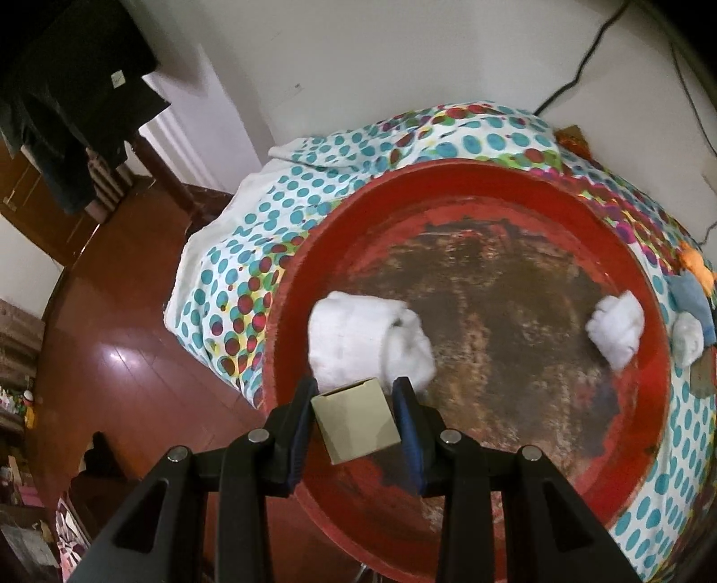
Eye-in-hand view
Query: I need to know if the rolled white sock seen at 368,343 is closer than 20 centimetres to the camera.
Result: yes
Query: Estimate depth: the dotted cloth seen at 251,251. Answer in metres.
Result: 0.367
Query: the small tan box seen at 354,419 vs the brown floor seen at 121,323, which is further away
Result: brown floor
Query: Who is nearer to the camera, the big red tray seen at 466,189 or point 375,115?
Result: big red tray seen at 466,189
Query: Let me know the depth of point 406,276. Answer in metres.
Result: 0.207
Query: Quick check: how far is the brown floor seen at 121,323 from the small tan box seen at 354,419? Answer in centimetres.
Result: 148.6
